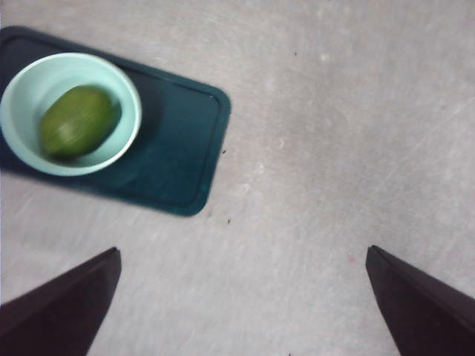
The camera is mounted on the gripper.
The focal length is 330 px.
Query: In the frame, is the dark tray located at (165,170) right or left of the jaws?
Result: left
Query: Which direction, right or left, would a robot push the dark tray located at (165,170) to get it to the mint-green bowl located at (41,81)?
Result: left
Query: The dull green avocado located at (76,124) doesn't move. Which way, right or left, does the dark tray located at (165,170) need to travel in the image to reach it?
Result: left
